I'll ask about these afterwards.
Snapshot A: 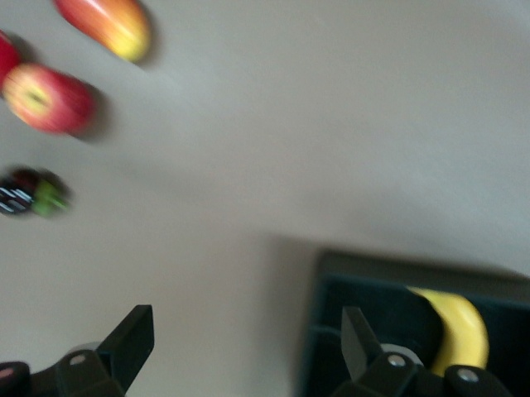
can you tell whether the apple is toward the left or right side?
Left
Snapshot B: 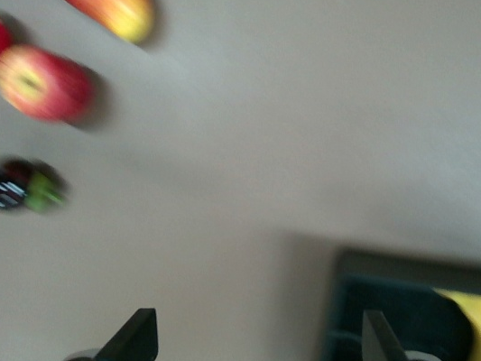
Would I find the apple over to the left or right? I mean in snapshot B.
Left
